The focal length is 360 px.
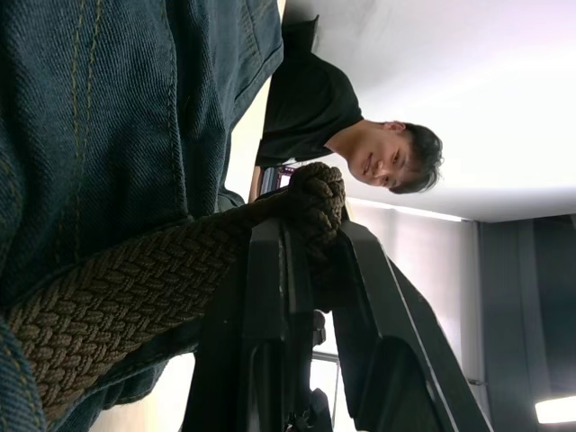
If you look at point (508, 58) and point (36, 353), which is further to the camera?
point (508, 58)

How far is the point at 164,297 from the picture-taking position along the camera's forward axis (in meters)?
0.103

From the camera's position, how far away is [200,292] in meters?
0.105

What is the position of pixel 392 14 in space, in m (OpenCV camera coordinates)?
(0.263, -0.479, 0.834)

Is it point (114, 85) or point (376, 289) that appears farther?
point (114, 85)

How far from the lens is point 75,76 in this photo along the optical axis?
0.092m

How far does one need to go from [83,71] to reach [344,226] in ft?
0.266

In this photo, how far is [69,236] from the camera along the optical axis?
0.102m

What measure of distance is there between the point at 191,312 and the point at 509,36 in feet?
3.388

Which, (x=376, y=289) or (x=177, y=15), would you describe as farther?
(x=177, y=15)

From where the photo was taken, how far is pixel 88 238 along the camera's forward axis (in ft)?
0.359

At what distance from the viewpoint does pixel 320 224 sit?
3.32 inches

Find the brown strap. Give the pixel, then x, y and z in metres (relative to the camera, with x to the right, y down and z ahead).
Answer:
[118, 298], at (-0.047, 0.024, 0.099)

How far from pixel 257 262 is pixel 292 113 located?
2.776 feet

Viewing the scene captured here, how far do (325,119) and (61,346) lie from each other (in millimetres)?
868

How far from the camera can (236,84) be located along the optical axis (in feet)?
1.059

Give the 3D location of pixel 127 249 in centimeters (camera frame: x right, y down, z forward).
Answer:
(-4.6, 1.1, 10.4)

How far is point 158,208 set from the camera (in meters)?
0.126
